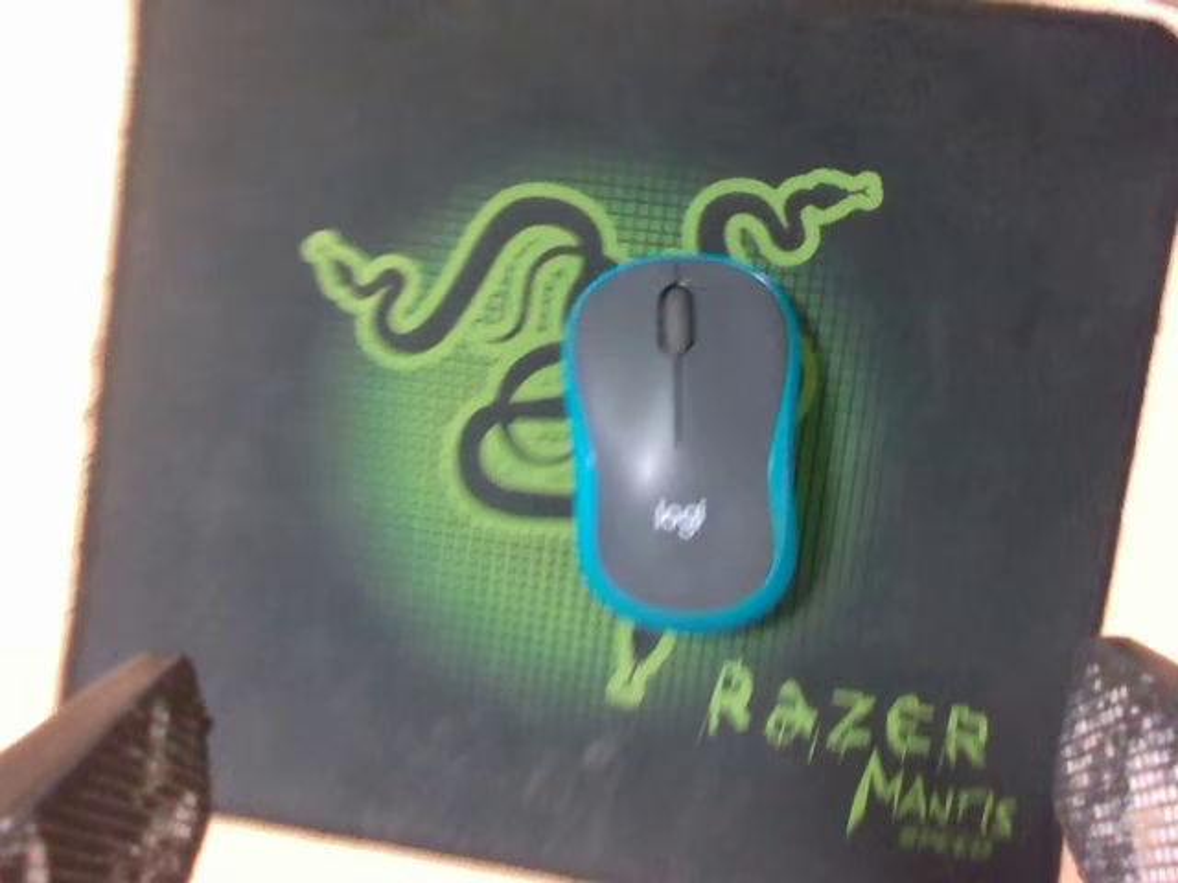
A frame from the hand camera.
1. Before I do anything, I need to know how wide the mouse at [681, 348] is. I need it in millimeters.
54 millimeters
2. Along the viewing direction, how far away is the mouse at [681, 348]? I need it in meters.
0.27 meters
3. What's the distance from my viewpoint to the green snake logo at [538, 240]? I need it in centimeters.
31 centimeters
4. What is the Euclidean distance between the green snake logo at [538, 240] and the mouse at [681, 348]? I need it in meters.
0.06 meters
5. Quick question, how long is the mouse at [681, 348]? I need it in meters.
0.09 meters
